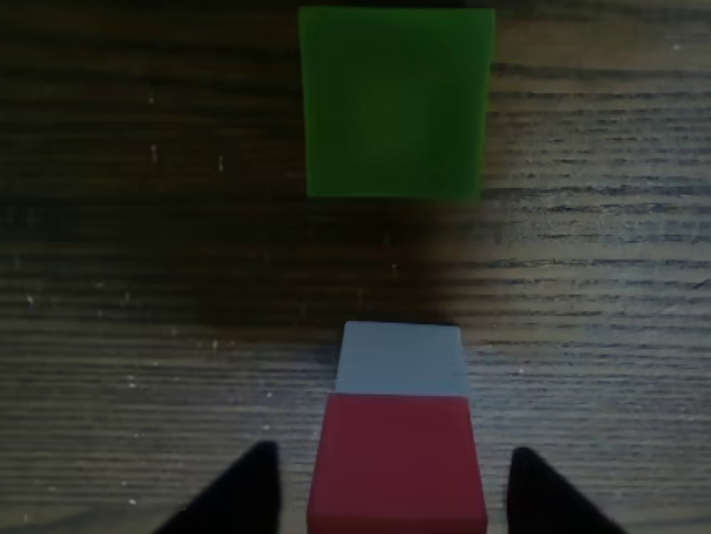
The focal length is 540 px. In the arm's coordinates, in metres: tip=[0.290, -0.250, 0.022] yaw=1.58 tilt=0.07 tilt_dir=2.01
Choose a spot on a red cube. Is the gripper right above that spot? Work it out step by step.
Red cube: at (397, 488)
Going straight down, the gripper lands at: (388, 369)
Offset right in the picture ≈ 0.002 m
Offset up in the picture ≈ 0.012 m (measured parallel to the ground, though from here the point appears below the landing spot)
Picture right, in the arm's axes = (cos(yaw), sin(yaw)) = (cos(1.58), sin(1.58)) = (-0.009, 1.000)
Picture up, in the arm's axes = (-sin(yaw), cos(yaw)) = (-1.000, -0.009)
Move = offset right × picture right + offset up × picture up = 0.002 × (-0.009, 1.000) + 0.012 × (-1.000, -0.009) = (-0.012, 0.002) m
Target = tip + move = (0.290, -0.250) + (-0.012, 0.002) = (0.278, -0.248) m
Distance to move = √((-0.012)² + 0.002²) = 0.012 m
Lined up (within 0.02 m)? 0.012 < 0.02, so yes
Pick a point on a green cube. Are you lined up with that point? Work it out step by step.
Green cube: at (396, 100)
Going straight down, the gripper lands at: (388, 369)
Offset right in the picture ≈ 0.003 m
Offset up in the picture ≈ 0.064 m
Picture right, in the arm's axes = (cos(yaw), sin(yaw)) = (cos(1.58), sin(1.58)) = (-0.009, 1.000)
Picture up, in the arm's axes = (-sin(yaw), cos(yaw)) = (-1.000, -0.009)
Move = offset right × picture right + offset up × picture up = 0.003 × (-0.009, 1.000) + 0.064 × (-1.000, -0.009) = (-0.064, 0.002) m
Target = tip + move = (0.290, -0.250) + (-0.064, 0.002) = (0.226, -0.248) m
Distance to move = √((-0.064)² + 0.002²) = 0.064 m
Lined up (within 0.02 m)? 0.064 ≥ 0.02, so no
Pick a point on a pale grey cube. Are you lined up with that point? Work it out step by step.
Pale grey cube: at (401, 360)
Going straight down, the gripper lands at: (388, 369)
Offset right in the picture ≈ 0.003 m
Offset up in the picture ≈ 0.013 m
Picture right, in the arm's axes = (cos(yaw), sin(yaw)) = (cos(1.58), sin(1.58)) = (-0.009, 1.000)
Picture up, in the arm's axes = (-sin(yaw), cos(yaw)) = (-1.000, -0.009)
Move = offset right × picture right + offset up × picture up = 0.003 × (-0.009, 1.000) + 0.013 × (-1.000, -0.009) = (-0.013, 0.003) m
Target = tip + move = (0.290, -0.250) + (-0.013, 0.003) = (0.277, -0.247) m
Distance to move = √((-0.013)² + 0.003²) = 0.013 m
Lined up (within 0.02 m)? 0.013 < 0.02, so yes
